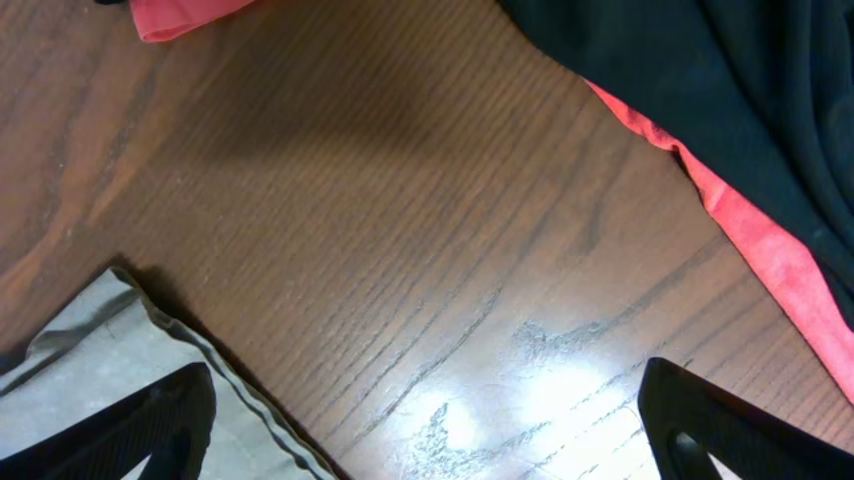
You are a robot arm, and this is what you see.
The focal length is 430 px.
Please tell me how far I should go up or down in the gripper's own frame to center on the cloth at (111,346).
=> 60 mm down
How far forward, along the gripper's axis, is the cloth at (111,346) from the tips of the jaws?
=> 91 mm
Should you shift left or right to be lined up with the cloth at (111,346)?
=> Left
